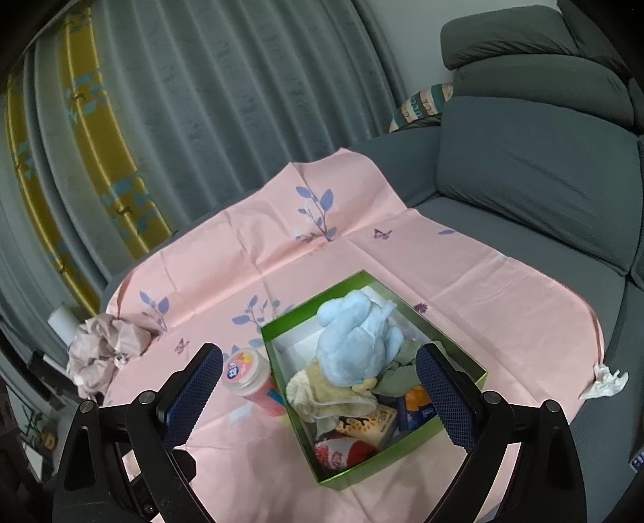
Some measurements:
Depth estimate for the plush at pixel (x=356, y=342), please. [inches] Answer in JSON.
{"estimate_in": 9.2}

Need depth of the box at pixel (x=350, y=475) from the camera. [inches] Answer in JSON.
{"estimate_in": 7.1}

which is deeper the spot at pixel (x=245, y=168) or the spot at pixel (x=417, y=473)
Answer in JSON.
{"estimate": "spot at pixel (x=245, y=168)"}

Can you tell if the spot at pixel (x=227, y=83) is closer to the camera than the spot at pixel (x=403, y=348)? Answer in JSON.
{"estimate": false}

